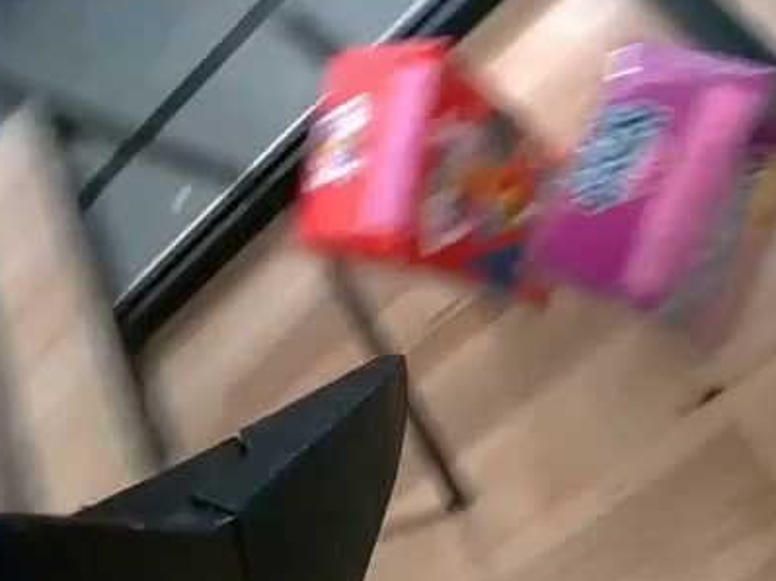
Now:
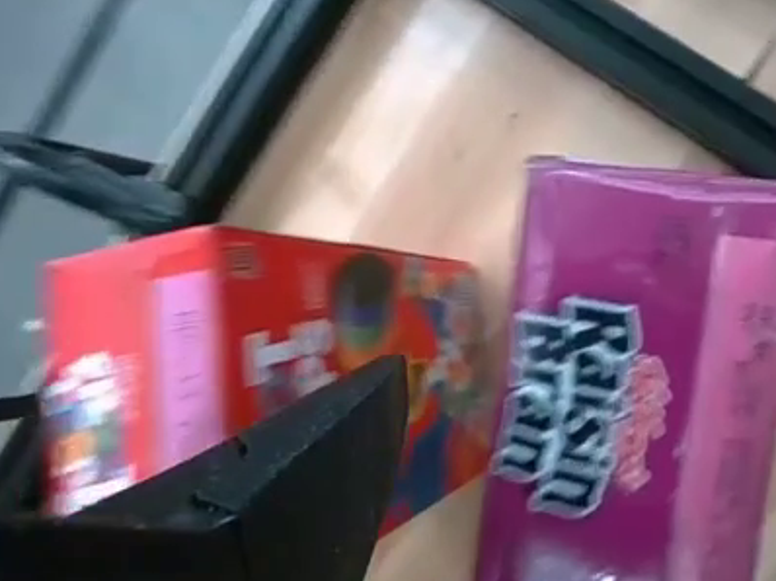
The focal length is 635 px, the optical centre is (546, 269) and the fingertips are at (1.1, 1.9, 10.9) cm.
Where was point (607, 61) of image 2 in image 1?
[711, 34]
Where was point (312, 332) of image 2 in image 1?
[472, 133]
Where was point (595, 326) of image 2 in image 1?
[643, 114]
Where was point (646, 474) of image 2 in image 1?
[637, 194]
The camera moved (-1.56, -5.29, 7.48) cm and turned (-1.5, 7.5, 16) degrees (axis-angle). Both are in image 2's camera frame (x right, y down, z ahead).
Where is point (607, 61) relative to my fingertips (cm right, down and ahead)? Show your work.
Match in image 1: (711, 34)
Lens distortion: small
With the camera's turn undone = (711, 34) rotated by (1.5, -7.5, -16) degrees = (555, -5)
Disparity in y = -5 - 61 = -66 px
Pixels from centre = -5 - 269 = -274 px
Depth = (focal length * move down - pixels from centre * move ahead) / disparity = (635 * (-5.29) - (-274) * 7.48) / (-66) = (-3359.15 - (-2049.52)) / (-66) = -1309.63 / (-66) = 19.8 cm
Right of the camera = (x - centre x) * depth / focal length = (607 - 546) * 19.8 / 635 = 1.9 cm
Down from the camera = (y - centre y) * depth / focal length = (61 - 269) * 19.8 / 635 = -6.5 cm
From the fingertips = (right, down, depth) - fingertips = (1.9, -6.5, 19.8) - (1.1, 1.9, 10.9) = (0.8, -8.4, 8.9) cm
Would the fingertips close on that exact spot? no
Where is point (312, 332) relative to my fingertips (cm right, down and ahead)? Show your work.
Match in image 1: (472, 133)
Lens distortion: small
With the camera's turn undone = (472, 133) rotated by (1.5, -7.5, -16) degrees = (348, 150)
Disparity in y = 150 - 332 = -182 px
Pixels from centre = 150 - 269 = -119 px
Depth = (focal length * move down - pixels from centre * move ahead) / disparity = (635 * (-5.29) - (-119) * 7.48) / (-182) = (-3359.15 - (-890.12)) / (-182) = -2469.03 / (-182) = 13.6 cm
Right of the camera = (x - centre x) * depth / focal length = (312 - 546) * 13.6 / 635 = -5.0 cm
Down from the camera = (y - centre y) * depth / focal length = (332 - 269) * 13.6 / 635 = 1.3 cm
From the fingertips = (right, down, depth) - fingertips = (-5.0, 1.3, 13.6) - (1.1, 1.9, 10.9) = (-6.1, -0.6, 2.7) cm
Would the fingertips close on that exact spot? no
